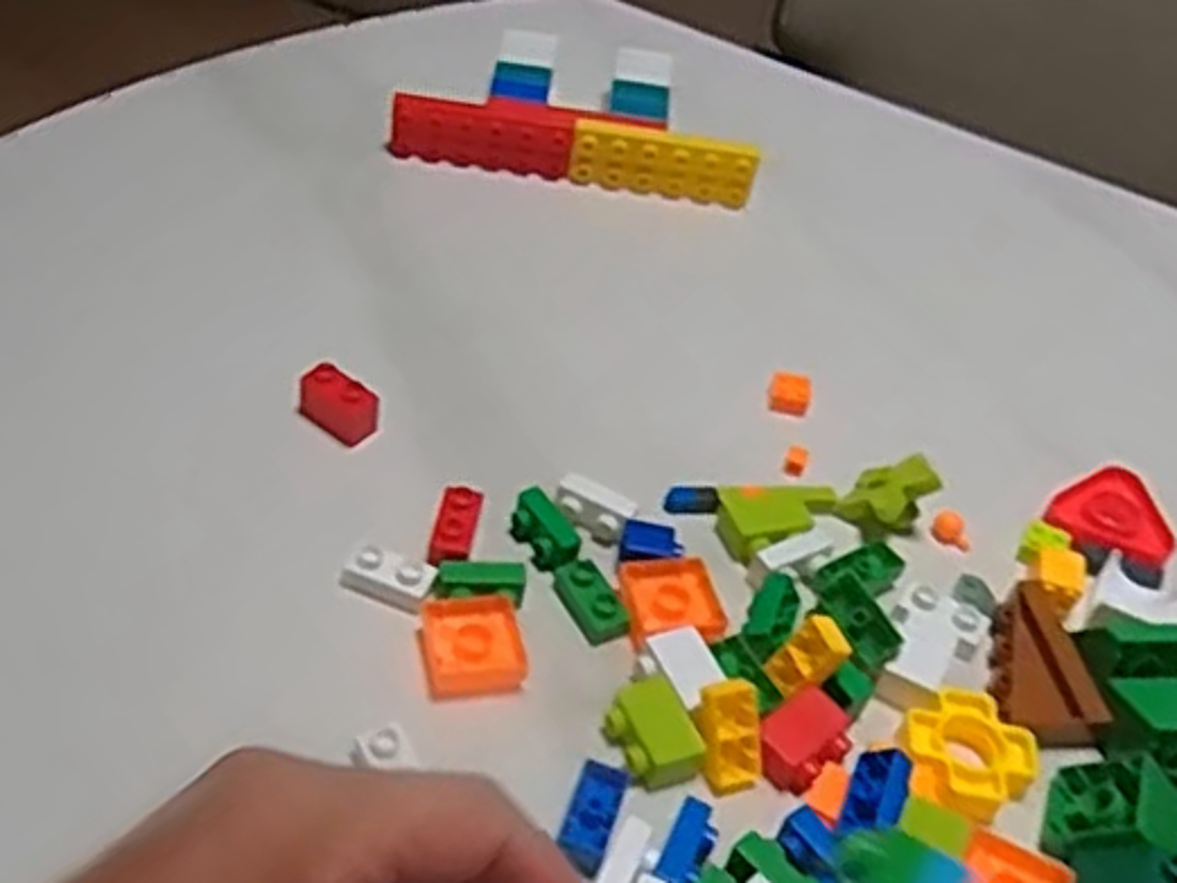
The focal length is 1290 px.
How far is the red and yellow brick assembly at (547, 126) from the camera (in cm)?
69.6
